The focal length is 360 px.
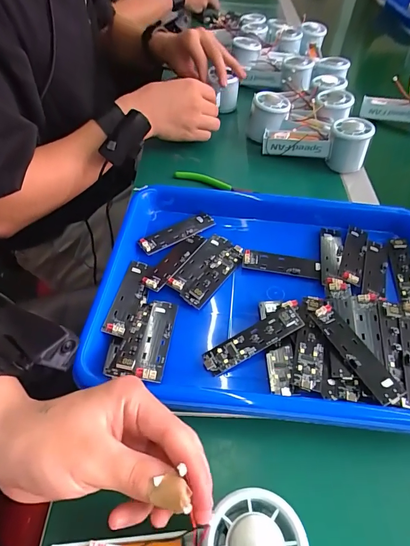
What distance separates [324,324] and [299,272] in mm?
73

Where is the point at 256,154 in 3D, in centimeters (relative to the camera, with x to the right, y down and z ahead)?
(8.2, -19.0, 56.9)

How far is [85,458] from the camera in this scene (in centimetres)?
18.9

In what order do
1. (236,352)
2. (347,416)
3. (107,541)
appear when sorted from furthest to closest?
(236,352) > (347,416) > (107,541)

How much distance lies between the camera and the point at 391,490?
307 mm

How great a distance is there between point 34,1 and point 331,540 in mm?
669

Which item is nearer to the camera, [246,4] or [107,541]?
[107,541]

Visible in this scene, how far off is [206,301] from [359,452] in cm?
19.5

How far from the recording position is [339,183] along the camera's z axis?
55.5cm

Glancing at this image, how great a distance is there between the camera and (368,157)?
28.98 inches

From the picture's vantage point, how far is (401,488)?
0.999 feet

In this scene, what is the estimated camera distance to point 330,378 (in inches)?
11.55

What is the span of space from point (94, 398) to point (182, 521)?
96 mm

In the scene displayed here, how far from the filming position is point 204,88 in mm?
509

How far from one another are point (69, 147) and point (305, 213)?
315 millimetres

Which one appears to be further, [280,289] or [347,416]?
[280,289]

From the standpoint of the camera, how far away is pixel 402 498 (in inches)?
11.90

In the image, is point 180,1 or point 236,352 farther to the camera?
point 180,1

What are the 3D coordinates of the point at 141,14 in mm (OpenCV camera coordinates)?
(-184, -754, 1046)

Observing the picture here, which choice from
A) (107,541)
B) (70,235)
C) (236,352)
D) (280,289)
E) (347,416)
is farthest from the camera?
(70,235)

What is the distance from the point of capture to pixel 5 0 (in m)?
0.398

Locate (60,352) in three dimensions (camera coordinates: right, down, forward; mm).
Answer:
(-104, 58, 259)

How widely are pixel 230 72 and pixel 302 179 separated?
246 millimetres
